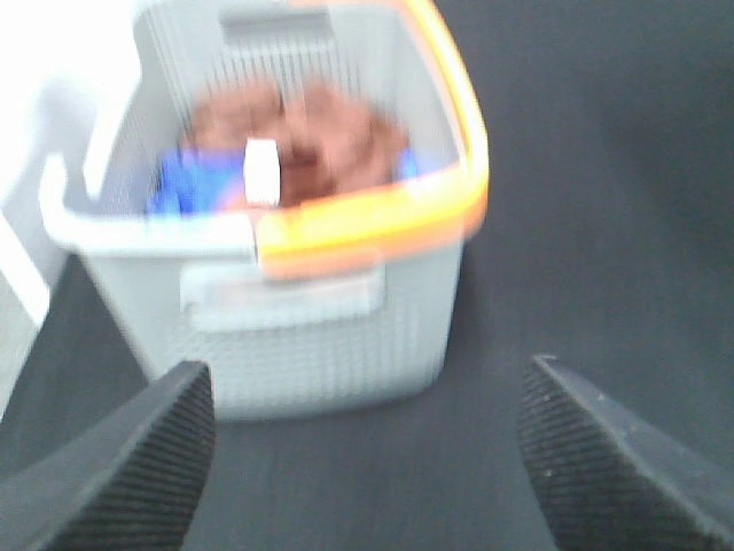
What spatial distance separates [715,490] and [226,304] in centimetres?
29.5

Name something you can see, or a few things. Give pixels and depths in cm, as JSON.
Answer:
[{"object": "small white tag", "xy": [262, 171], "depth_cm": 46.9}, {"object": "towel", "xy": [326, 142], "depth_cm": 53.6}, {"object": "basket", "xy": [321, 334], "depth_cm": 36.9}]

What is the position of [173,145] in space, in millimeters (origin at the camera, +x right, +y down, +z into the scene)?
(-198, -109, 589)

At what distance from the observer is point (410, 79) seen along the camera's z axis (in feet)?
1.80

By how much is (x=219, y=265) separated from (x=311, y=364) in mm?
111

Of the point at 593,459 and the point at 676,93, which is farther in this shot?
the point at 676,93

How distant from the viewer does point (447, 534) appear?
38.1 cm

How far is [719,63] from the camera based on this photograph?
2.712ft

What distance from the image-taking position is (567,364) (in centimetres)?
47.2

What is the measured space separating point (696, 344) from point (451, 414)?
8.81 inches

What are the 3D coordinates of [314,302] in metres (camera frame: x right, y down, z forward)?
(-0.031, 0.032, 0.344)

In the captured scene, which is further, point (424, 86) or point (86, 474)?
point (424, 86)

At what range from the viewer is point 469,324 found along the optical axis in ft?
1.65

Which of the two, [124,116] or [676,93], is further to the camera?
[676,93]

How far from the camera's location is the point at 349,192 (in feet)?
1.70

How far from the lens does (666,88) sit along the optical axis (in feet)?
2.56

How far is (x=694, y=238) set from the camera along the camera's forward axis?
22.68 inches

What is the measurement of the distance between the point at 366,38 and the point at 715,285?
16.51 inches
